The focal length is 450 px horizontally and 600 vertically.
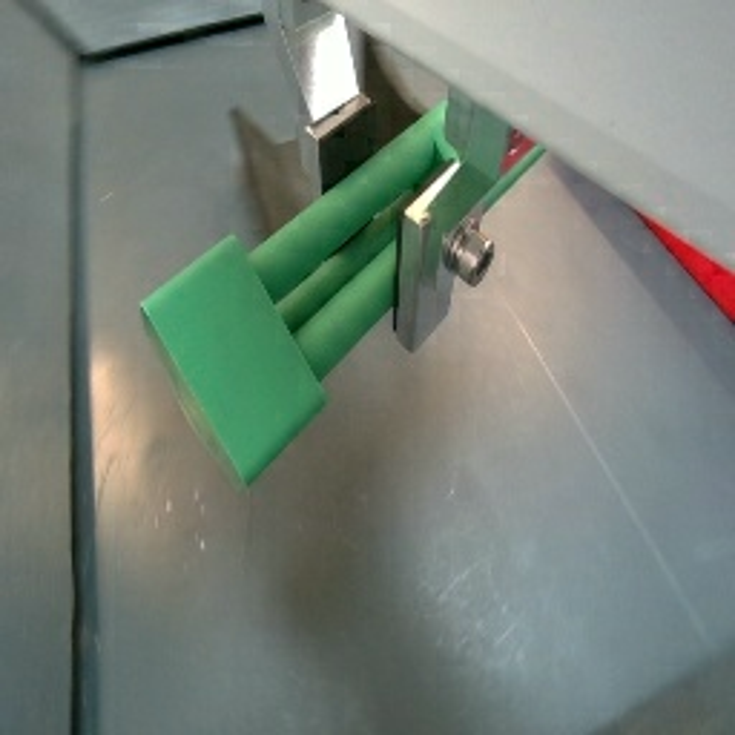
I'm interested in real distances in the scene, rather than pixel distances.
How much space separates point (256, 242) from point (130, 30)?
0.834 feet

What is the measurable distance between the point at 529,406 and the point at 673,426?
7.4cm

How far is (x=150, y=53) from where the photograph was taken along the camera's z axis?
1.394 feet

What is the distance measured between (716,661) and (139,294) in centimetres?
32.7

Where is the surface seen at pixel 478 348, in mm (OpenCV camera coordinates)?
(69, -8, 259)

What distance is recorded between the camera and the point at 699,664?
0.18 m

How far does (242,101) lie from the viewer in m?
0.38

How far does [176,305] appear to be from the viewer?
0.10m

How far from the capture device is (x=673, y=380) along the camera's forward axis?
0.810 feet

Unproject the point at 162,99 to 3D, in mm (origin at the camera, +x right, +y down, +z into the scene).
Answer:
(-171, -175, 387)

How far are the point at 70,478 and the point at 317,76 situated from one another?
18.5 centimetres

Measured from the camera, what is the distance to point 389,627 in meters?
0.19

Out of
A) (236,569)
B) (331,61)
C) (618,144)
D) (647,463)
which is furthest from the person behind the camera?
(647,463)

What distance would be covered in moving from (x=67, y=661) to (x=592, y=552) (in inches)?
8.94

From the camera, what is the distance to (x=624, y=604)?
7.64 inches

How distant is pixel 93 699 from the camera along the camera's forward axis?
0.594 feet

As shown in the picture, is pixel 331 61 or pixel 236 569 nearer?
pixel 331 61

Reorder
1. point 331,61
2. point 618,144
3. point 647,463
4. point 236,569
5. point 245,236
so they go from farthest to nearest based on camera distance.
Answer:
point 245,236
point 647,463
point 236,569
point 331,61
point 618,144

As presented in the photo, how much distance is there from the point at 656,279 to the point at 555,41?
0.27 meters

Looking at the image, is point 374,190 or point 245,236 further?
point 245,236

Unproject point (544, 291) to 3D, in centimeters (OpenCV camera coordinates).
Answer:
(11.5, -3.6, 27.8)

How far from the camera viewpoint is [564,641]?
0.19m

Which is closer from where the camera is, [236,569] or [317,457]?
[236,569]
